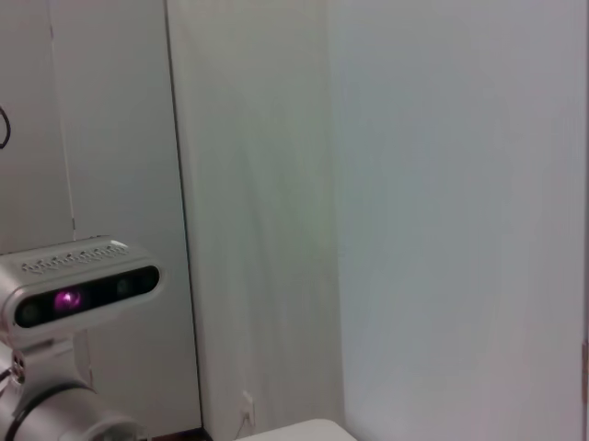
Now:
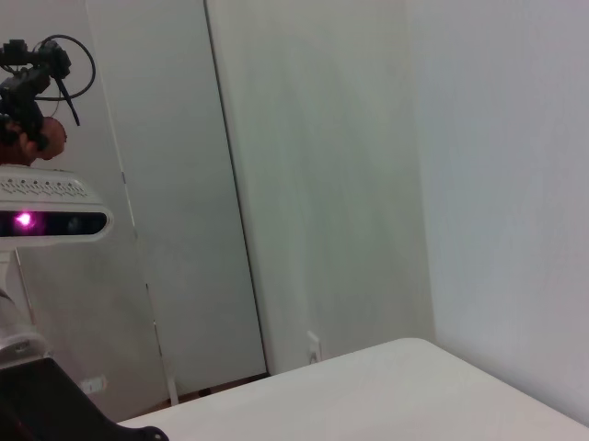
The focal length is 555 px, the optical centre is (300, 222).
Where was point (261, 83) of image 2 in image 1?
[217, 148]
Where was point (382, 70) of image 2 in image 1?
[322, 159]
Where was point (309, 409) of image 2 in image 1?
out of view
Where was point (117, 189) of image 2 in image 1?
[66, 235]
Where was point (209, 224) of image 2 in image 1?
hidden
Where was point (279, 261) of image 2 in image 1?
[221, 318]
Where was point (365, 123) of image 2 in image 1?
[306, 203]
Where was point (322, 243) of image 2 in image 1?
[262, 307]
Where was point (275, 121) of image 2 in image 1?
[227, 186]
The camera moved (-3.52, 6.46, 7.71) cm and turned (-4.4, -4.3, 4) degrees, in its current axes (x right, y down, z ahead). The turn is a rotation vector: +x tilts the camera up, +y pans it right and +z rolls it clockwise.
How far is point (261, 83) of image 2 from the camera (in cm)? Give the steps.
Same point in image 1: (217, 148)
Lens distortion: small
With the camera's turn undone = (217, 148) rotated by (4.4, 4.3, -4) degrees = (252, 110)
Shift in y = 110 - 83 = 27 px
Pixels from centre = 110 - 222 = -112 px
Depth = (focal length * move down - pixels from centre * move ahead) / shift = (555 * 6.46 - (-112) * 7.71) / 27 = (3585.3 - (-863.52)) / 27 = 4448.82 / 27 = 164.8 cm
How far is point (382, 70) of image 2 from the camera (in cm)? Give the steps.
Same point in image 1: (322, 159)
Lens distortion: small
With the camera's turn undone = (322, 159) rotated by (4.4, 4.3, -4) degrees = (358, 112)
Shift in y = 112 - 70 = 42 px
Pixels from centre = 112 - 222 = -110 px
Depth = (focal length * move down - pixels from centre * move ahead) / shift = (555 * 6.46 - (-110) * 7.71) / 42 = (3585.3 - (-848.1)) / 42 = 4433.4 / 42 = 105.6 cm
